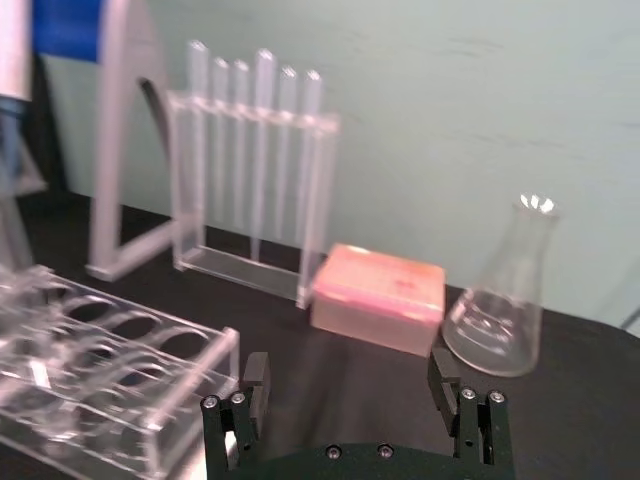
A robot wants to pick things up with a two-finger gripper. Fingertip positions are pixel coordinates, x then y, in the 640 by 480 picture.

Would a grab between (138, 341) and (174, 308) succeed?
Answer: Yes

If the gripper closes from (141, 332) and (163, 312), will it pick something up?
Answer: Yes

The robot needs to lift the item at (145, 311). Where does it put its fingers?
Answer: [[135, 340], [175, 308]]

